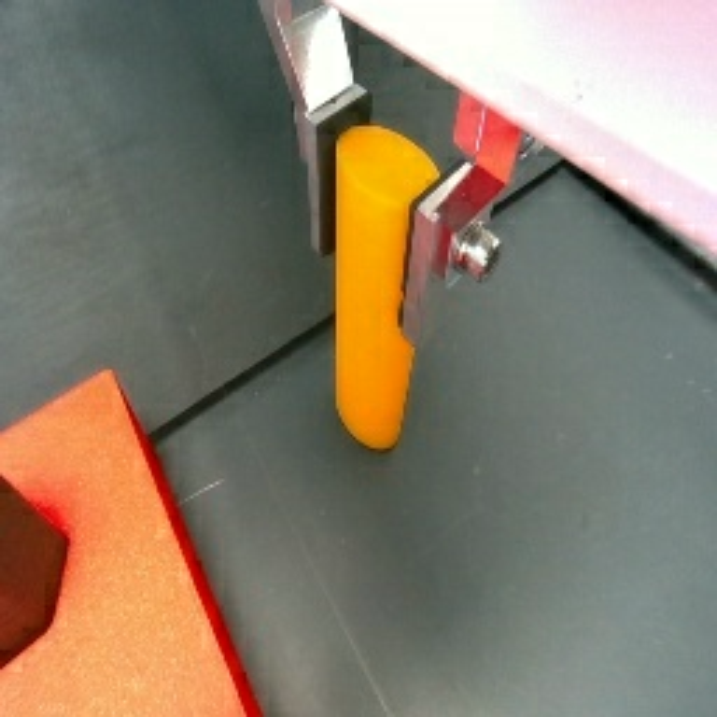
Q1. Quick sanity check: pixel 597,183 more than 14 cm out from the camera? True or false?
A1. true

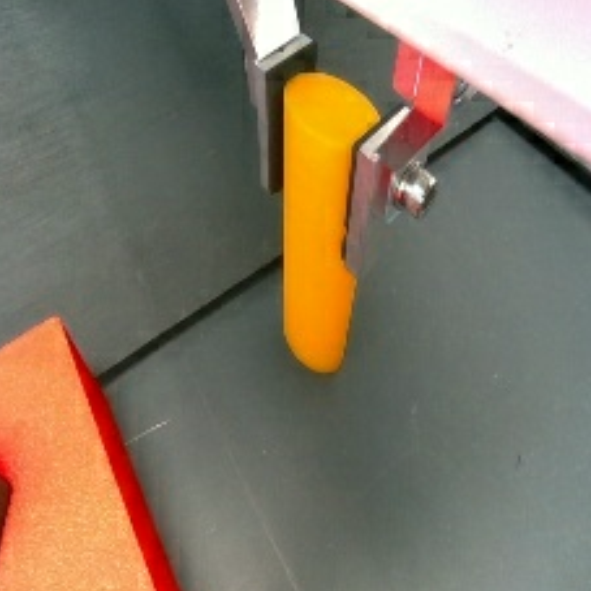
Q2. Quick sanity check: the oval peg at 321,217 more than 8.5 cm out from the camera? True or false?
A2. true

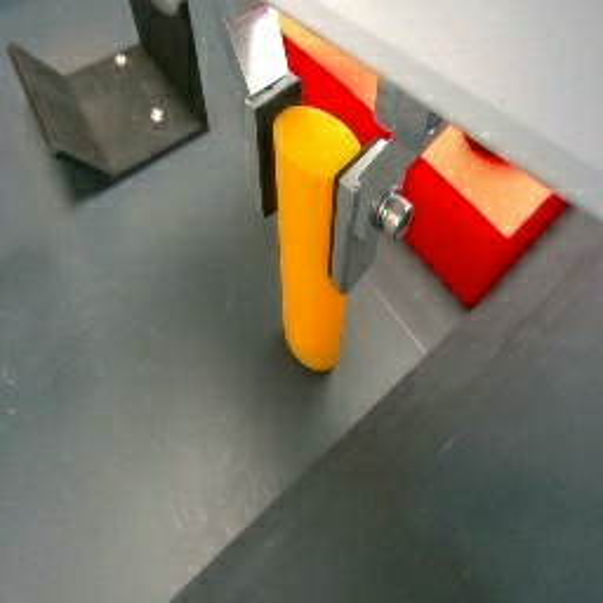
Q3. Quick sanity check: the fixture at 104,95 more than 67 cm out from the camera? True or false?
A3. false

